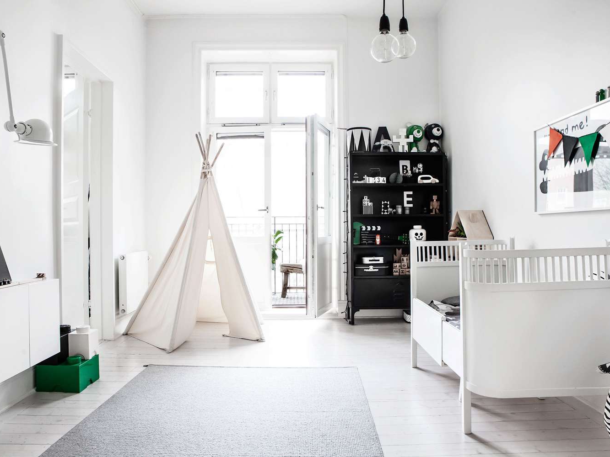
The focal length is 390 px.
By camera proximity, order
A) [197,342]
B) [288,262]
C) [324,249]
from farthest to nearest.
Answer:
[288,262]
[324,249]
[197,342]

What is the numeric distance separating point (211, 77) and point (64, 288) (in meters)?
2.67

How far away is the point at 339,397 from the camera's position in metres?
2.14

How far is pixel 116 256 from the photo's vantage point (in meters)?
3.33

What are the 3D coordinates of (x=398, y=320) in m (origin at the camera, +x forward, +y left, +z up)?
(3.95, -0.94, -0.93)

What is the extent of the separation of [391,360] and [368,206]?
159 cm

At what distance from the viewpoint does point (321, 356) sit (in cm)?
288

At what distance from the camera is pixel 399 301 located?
377 centimetres

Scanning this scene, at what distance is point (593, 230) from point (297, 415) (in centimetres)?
175

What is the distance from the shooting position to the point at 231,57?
4.22 metres

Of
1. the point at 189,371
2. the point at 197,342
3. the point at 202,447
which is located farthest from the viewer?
the point at 197,342

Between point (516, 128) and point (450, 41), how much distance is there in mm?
1578

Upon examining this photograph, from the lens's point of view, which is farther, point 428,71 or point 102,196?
point 428,71

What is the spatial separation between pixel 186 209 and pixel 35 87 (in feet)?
6.17

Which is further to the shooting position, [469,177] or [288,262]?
[288,262]

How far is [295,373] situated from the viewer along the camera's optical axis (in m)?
2.52

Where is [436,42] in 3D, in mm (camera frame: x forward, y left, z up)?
(4096, -1373, 1952)

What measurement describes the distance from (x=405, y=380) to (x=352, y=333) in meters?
1.13

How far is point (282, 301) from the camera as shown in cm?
489

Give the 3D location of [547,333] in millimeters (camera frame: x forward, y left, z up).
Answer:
(1648, -1016, -443)

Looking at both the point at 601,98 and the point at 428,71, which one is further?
the point at 428,71

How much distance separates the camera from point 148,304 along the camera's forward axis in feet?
10.9

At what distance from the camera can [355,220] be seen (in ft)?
13.0
